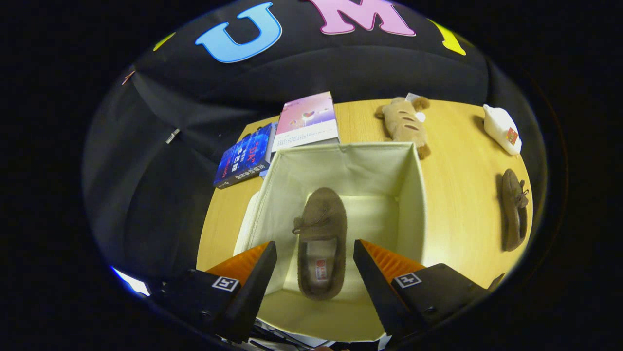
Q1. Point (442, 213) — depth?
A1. Approx. 244 mm.

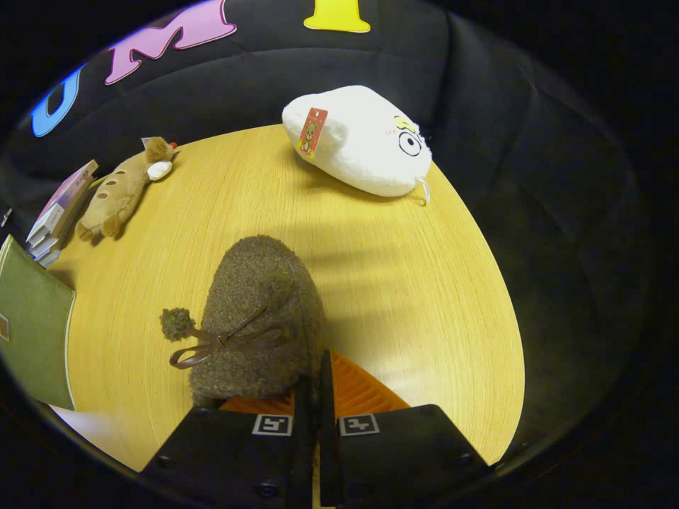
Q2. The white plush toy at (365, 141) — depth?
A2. Approx. 190 mm.

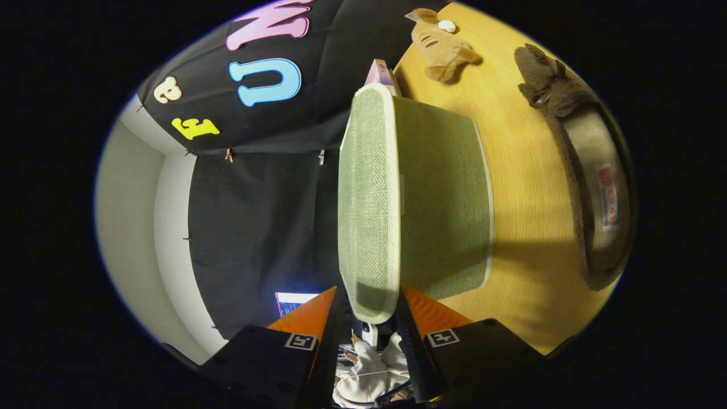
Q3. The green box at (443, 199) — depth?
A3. Approx. 165 mm.

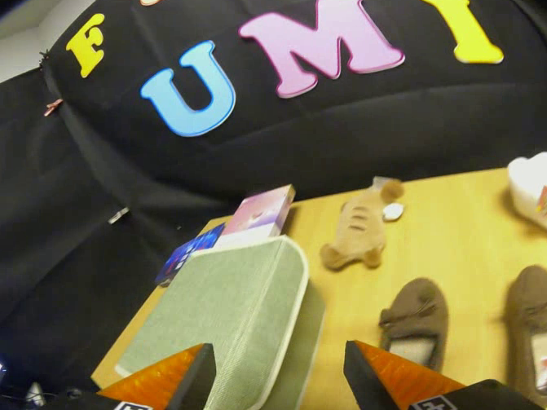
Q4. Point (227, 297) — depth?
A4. Approx. 312 mm.

